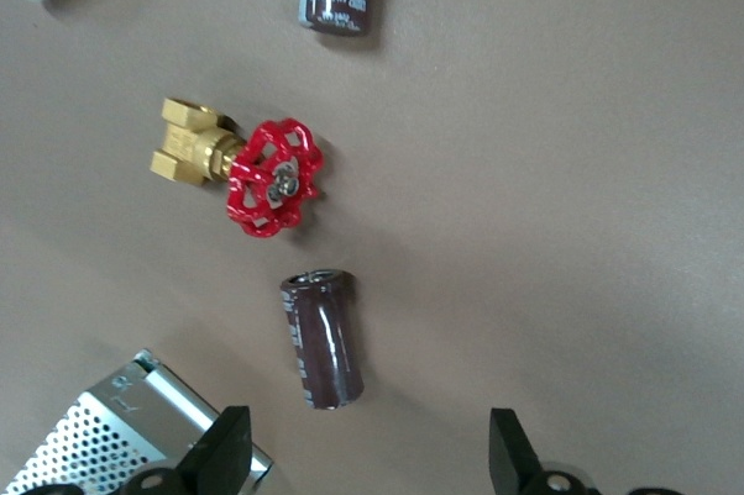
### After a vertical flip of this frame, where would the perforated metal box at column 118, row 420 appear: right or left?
left

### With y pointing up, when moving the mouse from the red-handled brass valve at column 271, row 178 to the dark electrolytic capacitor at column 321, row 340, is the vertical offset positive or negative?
negative

